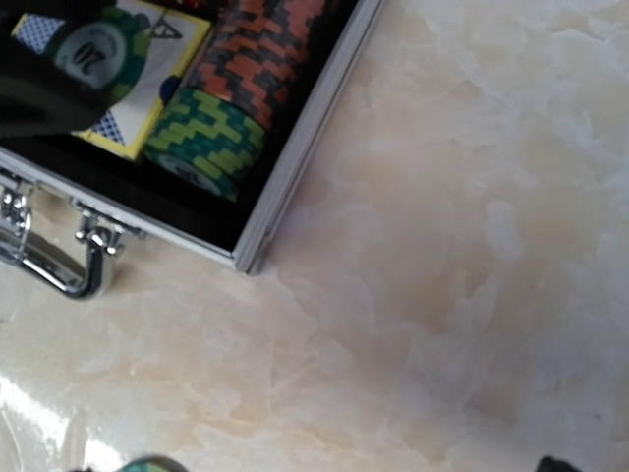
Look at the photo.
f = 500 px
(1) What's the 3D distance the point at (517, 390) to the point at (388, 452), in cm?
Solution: 5.6 cm
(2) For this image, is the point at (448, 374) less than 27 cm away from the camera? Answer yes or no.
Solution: Yes
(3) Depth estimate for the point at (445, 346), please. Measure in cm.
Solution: 18.7 cm
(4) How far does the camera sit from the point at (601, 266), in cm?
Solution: 18.8 cm
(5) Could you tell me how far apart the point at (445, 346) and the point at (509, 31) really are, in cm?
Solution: 14.2 cm
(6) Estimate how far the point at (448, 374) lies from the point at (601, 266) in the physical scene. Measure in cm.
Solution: 7.8 cm
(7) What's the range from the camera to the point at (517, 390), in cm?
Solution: 18.2 cm
